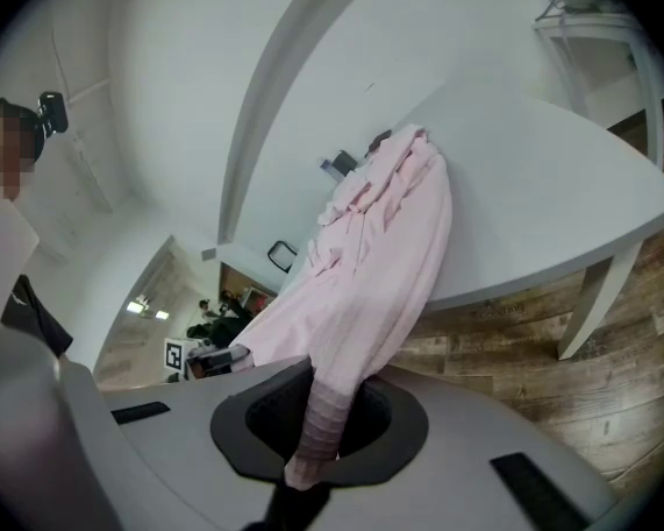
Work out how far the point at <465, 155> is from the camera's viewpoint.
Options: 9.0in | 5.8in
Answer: 9.0in
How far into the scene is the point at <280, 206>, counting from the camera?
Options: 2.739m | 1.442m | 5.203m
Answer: 1.442m
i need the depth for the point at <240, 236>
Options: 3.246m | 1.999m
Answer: 1.999m
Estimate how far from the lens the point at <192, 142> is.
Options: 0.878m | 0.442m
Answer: 0.878m
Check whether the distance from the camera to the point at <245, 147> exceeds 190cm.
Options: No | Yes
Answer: No
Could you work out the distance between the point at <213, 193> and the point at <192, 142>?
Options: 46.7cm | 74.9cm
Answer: 46.7cm
